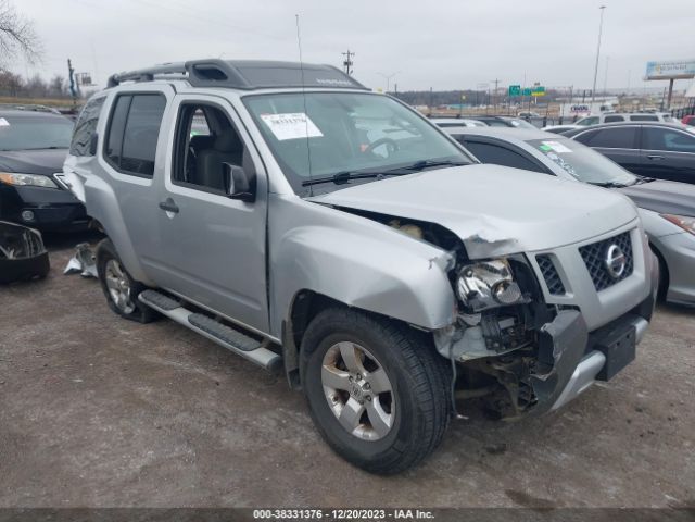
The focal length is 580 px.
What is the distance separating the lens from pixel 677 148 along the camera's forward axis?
335 inches

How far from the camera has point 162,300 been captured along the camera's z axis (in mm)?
4539

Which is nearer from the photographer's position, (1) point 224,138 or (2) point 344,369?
(2) point 344,369

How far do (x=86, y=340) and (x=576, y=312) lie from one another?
12.7 ft

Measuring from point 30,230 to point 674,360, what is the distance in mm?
6359

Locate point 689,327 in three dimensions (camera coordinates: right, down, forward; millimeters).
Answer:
(2840, 555, 4848)

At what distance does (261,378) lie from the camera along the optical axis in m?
4.08

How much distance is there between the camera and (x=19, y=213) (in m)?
7.21

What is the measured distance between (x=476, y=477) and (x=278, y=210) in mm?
1738

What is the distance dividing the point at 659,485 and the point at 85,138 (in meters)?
5.21

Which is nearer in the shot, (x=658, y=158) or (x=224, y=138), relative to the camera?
(x=224, y=138)

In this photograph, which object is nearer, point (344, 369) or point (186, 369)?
point (344, 369)

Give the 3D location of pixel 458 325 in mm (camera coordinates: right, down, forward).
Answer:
(502, 291, 2627)

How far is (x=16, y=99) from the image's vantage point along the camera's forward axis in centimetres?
4088

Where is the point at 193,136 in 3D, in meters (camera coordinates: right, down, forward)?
(-1.06, -0.86, 4.02)

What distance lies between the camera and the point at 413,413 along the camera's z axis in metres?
2.65

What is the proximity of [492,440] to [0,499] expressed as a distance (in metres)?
2.57

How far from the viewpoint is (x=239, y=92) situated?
3.62 m

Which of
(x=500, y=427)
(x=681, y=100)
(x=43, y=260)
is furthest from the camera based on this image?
(x=681, y=100)

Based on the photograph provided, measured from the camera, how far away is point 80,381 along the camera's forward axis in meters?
4.09

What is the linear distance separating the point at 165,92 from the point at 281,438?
8.33 ft

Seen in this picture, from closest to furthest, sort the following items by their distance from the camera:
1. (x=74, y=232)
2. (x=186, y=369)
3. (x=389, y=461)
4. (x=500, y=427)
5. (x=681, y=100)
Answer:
(x=389, y=461)
(x=500, y=427)
(x=186, y=369)
(x=74, y=232)
(x=681, y=100)

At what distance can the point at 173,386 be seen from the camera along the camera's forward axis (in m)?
3.99
